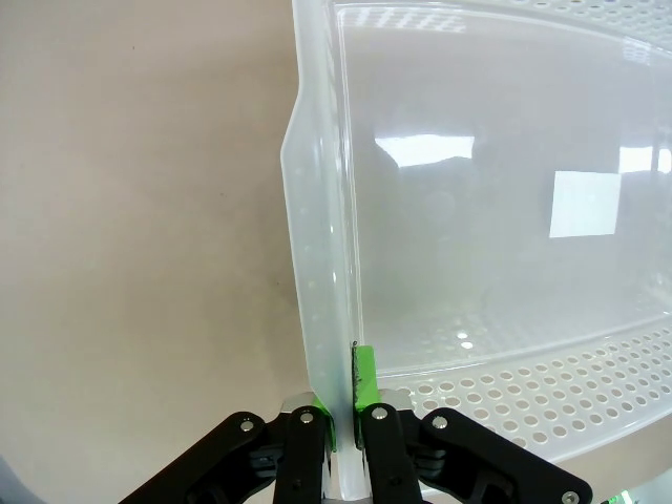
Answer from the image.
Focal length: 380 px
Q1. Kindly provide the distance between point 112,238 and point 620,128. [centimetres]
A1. approximately 28.7 centimetres

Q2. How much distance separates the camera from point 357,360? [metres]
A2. approximately 0.124 metres

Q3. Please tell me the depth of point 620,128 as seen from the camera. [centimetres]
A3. approximately 16.1 centimetres

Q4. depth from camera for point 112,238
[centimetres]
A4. approximately 18.4 centimetres

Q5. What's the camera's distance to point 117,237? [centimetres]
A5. approximately 18.4 centimetres

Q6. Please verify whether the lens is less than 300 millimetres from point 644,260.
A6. yes

